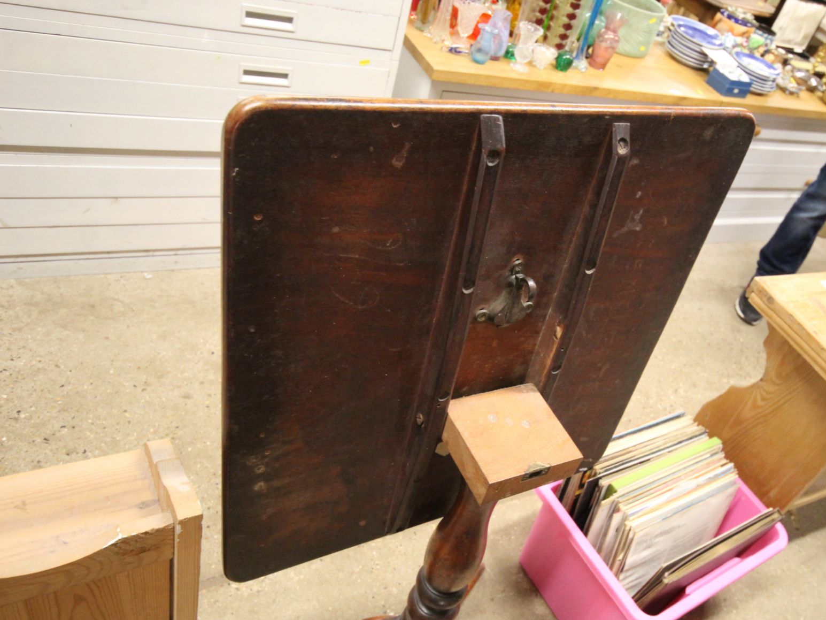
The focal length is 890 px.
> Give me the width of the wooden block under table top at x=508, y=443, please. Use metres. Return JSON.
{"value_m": 0.17}
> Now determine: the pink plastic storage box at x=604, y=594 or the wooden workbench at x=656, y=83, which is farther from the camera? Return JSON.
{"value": "wooden workbench"}
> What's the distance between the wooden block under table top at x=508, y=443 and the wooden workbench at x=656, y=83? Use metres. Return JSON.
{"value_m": 1.45}
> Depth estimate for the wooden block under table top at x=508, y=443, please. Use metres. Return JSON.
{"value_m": 1.06}
